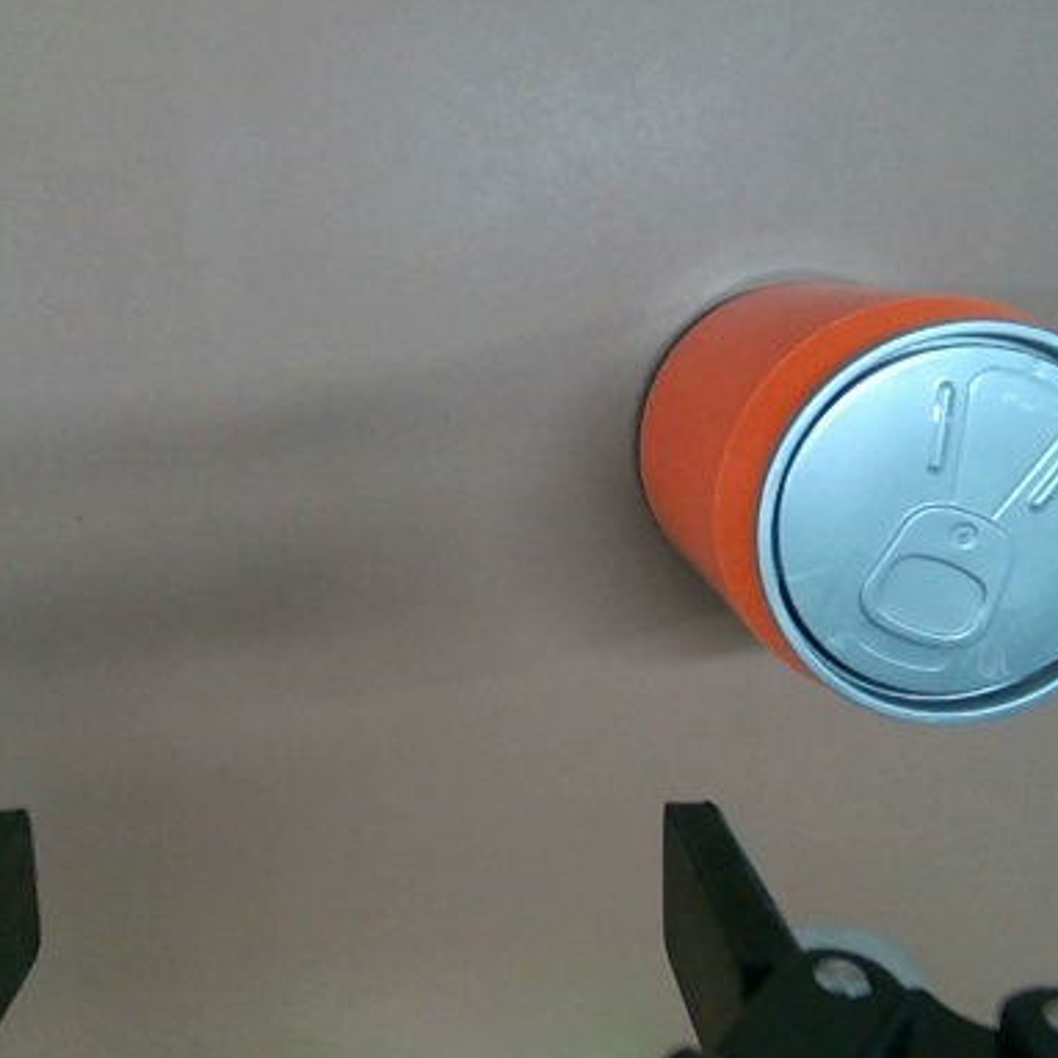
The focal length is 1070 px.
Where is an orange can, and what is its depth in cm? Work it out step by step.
Position in the image: (921, 490)
Opposite edges: (800, 671), (1001, 305)
Span in pixels = √((1001 - 800)² + (671 - 305)²) = 418 px
Physical span ≈ 16.5 cm
Distance from the camera = focal length × physical span / span in pixels = 1070 × 16.5 / 418 = 42.2 cm
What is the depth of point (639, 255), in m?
0.606
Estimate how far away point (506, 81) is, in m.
0.591
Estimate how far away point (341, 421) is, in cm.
62.5
